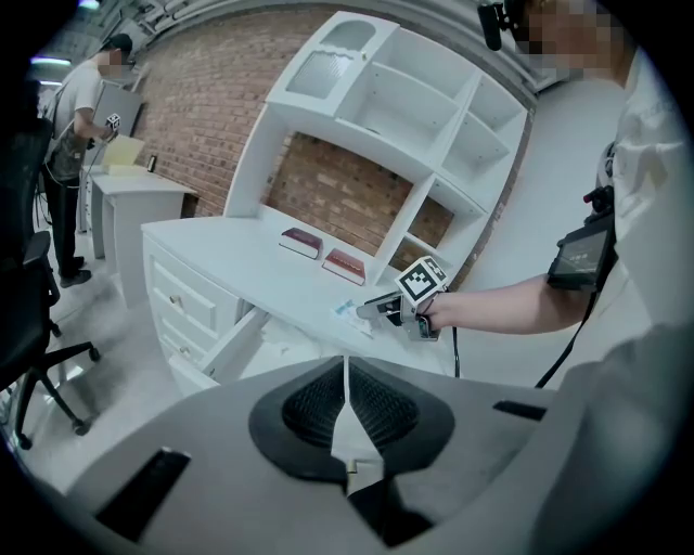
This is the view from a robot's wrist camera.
Input: At which pixel can you see any drawer, and how far away, in cm?
Output: [233, 336], 25.6 cm
Input: How long would a straight line from the spot at pixel [476, 189] to the spot at pixel [296, 259] be? Measure in cm.
Output: 87.4
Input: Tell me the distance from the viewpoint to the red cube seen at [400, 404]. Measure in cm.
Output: not in the image
Input: The spot at pixel [390, 326] and the spot at pixel [344, 274]: how much farther off is the second one? Measure in cm.
Output: 16.5
